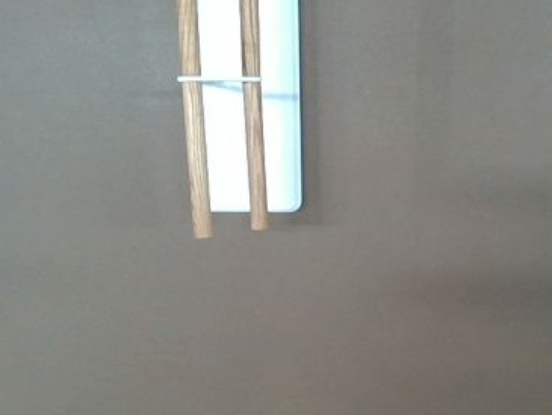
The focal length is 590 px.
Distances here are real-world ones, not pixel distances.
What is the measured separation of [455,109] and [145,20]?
30.3 centimetres

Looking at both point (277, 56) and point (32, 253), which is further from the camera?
point (32, 253)

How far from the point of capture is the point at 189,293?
0.62 m

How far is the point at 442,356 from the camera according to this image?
0.58 m

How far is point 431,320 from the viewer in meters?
0.58

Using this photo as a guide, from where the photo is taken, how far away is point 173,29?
580 millimetres

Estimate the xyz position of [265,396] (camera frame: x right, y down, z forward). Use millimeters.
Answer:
(-11, 202, 621)

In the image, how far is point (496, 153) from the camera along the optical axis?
0.55 meters

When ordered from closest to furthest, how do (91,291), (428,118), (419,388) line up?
(428,118), (419,388), (91,291)

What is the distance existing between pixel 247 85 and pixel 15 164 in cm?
28.5

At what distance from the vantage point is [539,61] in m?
0.53

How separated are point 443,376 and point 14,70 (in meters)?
0.52

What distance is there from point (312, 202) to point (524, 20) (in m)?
0.26

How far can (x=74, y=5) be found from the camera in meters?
0.59

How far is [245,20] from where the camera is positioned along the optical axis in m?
0.47

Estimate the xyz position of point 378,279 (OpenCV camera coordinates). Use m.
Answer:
(0.105, 0.073, 0.583)

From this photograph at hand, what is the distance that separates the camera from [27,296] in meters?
0.65

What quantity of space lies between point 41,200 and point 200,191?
9.40 inches

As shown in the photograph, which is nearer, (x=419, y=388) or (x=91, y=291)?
(x=419, y=388)

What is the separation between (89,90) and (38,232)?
0.15m

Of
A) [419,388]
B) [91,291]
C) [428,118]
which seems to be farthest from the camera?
[91,291]

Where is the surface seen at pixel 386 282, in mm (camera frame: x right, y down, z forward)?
(112, 76, 582)

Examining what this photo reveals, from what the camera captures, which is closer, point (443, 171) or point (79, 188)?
point (443, 171)
